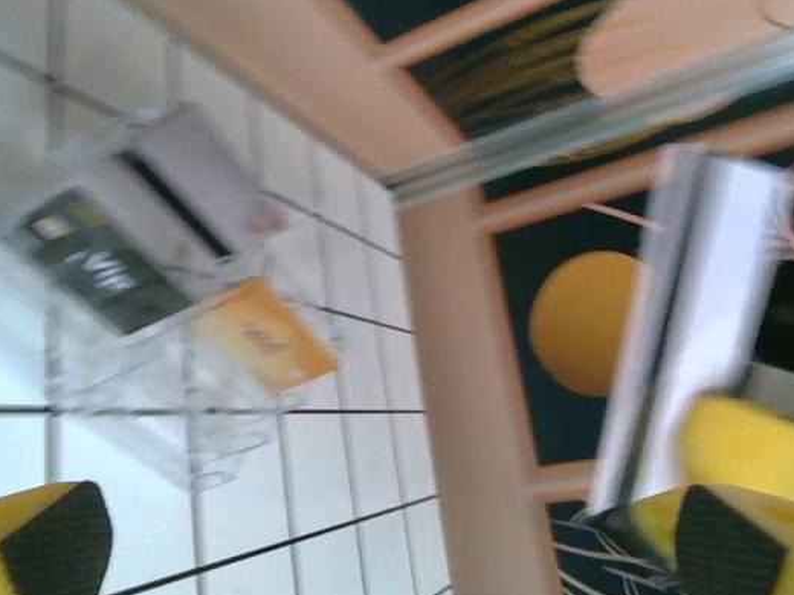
If the image were rotated 180 degrees, which side of the yellowish card near (255, 327) would the dark VIP card near (69, 235) be on, right or left?
Answer: right
Starting at the yellowish card near (255, 327) in the picture, which direction, right or left, leads horizontally to the dark VIP card near (69, 235)?
Answer: left
